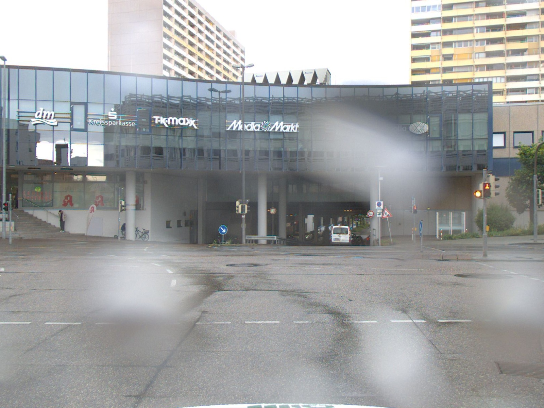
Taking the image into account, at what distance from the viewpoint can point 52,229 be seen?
145 feet

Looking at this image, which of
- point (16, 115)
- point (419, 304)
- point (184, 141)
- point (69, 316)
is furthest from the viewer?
point (184, 141)

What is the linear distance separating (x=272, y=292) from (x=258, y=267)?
614 cm

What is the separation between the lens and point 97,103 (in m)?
41.2

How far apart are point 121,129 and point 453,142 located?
88.4ft

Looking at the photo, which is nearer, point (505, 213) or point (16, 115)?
point (16, 115)

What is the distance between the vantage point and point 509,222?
4474cm

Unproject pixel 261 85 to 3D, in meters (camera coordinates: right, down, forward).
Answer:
(-0.90, -9.39, 45.44)

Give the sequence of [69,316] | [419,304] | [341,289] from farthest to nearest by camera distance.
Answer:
1. [341,289]
2. [419,304]
3. [69,316]

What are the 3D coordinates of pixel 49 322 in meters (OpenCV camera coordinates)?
(-3.15, 1.61, 7.74)

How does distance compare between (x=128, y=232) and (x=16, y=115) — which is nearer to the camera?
(x=16, y=115)

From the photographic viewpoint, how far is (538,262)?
18.2 m

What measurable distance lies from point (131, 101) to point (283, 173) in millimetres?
18961

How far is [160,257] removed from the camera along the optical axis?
22.2m

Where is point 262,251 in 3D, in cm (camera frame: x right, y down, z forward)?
(-42, 213, 2577)

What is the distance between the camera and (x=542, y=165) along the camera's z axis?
44.4 m

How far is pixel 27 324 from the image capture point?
7.58 meters

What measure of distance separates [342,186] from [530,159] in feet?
57.2

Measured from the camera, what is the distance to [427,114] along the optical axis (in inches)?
1810

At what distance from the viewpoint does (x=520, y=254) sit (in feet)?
70.5

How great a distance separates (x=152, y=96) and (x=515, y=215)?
3431cm

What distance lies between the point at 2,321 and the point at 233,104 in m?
38.2

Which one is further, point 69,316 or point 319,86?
point 319,86
